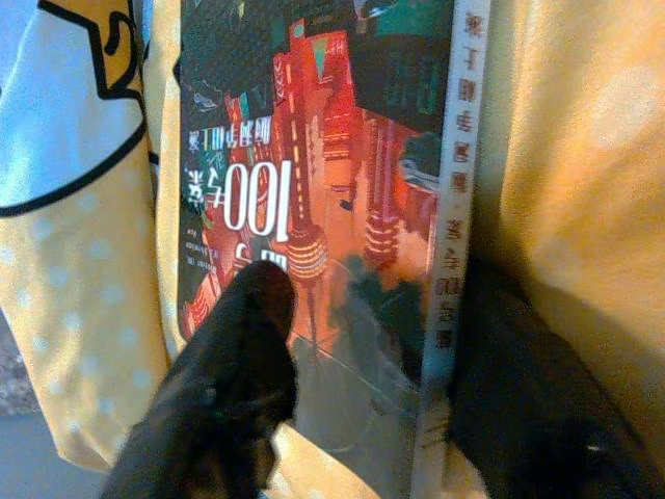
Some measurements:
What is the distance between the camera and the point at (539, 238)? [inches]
3.2 in
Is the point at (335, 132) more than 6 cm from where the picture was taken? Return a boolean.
true
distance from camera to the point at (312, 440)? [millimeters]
126 mm
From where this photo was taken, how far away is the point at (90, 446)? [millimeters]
238 mm
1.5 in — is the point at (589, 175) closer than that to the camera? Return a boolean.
false
